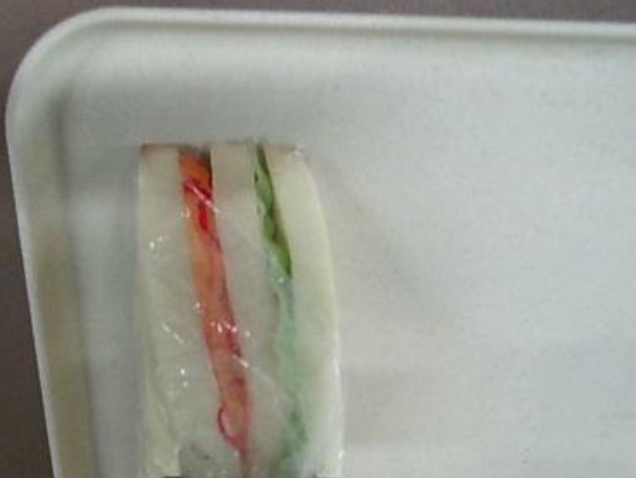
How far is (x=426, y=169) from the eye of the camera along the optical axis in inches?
7.97

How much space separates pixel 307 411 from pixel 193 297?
1.50 inches

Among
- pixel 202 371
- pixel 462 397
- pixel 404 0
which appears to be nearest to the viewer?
pixel 202 371

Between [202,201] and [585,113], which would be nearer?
[202,201]

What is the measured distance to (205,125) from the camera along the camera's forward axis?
195mm

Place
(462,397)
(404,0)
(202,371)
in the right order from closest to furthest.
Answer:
(202,371) → (404,0) → (462,397)

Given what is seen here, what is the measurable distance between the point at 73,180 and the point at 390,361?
0.114m

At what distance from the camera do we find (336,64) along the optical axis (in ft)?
0.631

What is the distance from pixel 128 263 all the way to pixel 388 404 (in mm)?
97

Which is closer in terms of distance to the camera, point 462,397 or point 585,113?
point 585,113

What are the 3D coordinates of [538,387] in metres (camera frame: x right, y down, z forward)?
(0.075, 0.050, 0.225)

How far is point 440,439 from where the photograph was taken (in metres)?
0.228

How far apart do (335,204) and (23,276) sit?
10.1cm

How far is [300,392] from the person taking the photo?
156 mm

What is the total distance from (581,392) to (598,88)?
0.327 feet

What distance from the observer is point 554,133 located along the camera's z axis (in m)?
0.201

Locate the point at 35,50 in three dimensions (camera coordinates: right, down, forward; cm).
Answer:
(-7.8, -5.1, 18.6)

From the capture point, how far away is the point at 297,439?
15.1 cm

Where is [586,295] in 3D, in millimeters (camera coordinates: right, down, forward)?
(87, 19, 216)

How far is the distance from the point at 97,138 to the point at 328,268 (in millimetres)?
77

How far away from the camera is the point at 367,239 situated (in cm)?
20.7

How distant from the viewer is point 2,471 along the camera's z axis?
230mm

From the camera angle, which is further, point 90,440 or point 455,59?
point 90,440
